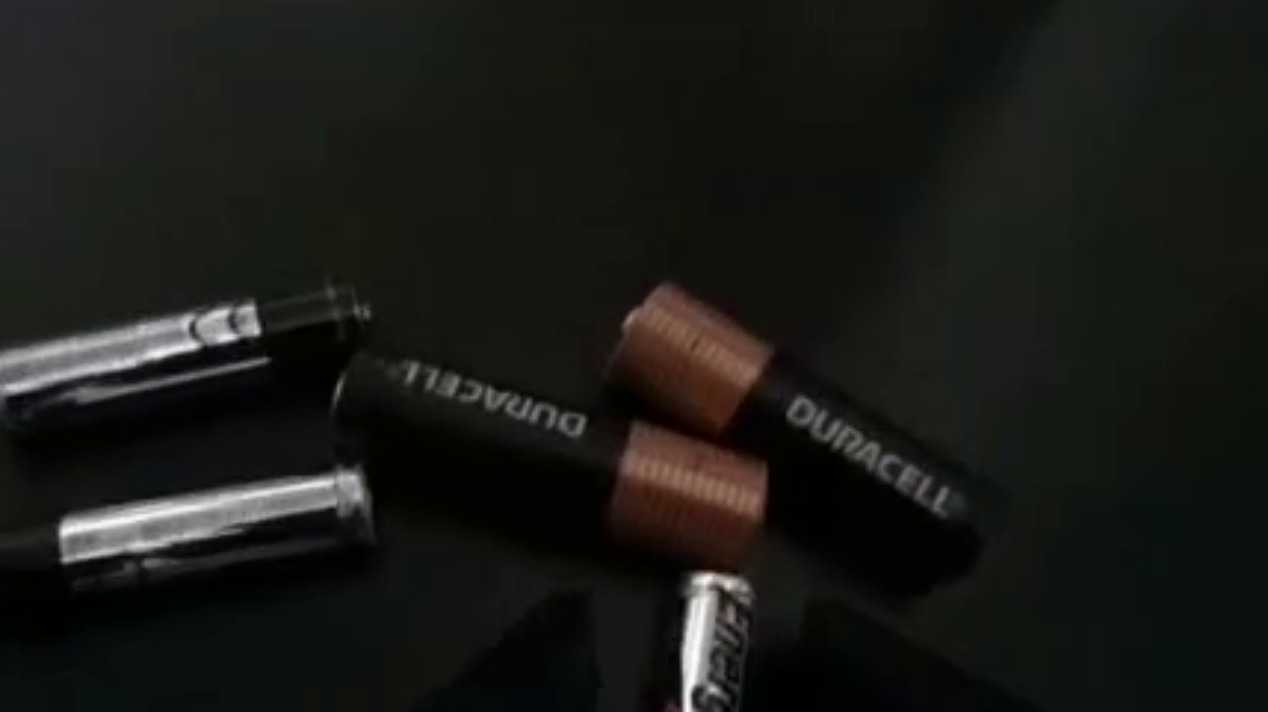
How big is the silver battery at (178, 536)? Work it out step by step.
Physical span ≈ 2.9 cm
Endpoints: (59, 557), (371, 504)
Apparent span = sqrt((371 - 59)^2 + (557 - 504)^2) = 316 px
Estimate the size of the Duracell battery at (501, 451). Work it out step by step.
Physical span ≈ 4.5 cm
Endpoints: (335, 403), (758, 526)
Apparent span = sqrt((758 - 335)^2 + (526 - 403)^2) = 441 px
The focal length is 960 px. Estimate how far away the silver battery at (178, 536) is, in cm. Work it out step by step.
Depth = focal length * physical span / apparent span = 960 * 2.9 / 316 = 8.8 cm
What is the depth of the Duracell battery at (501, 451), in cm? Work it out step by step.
Depth = focal length * physical span / apparent span = 960 * 4.5 / 441 = 9.8 cm
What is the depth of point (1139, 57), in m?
0.139
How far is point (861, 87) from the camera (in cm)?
13.0
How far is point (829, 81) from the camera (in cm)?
12.9
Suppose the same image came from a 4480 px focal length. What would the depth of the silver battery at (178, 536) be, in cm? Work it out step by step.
Depth = focal length * physical span / apparent span = 4480 * 2.9 / 316 = 41.1 cm
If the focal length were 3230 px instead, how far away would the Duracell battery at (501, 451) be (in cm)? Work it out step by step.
Depth = focal length * physical span / apparent span = 3230 * 4.5 / 441 = 33.0 cm
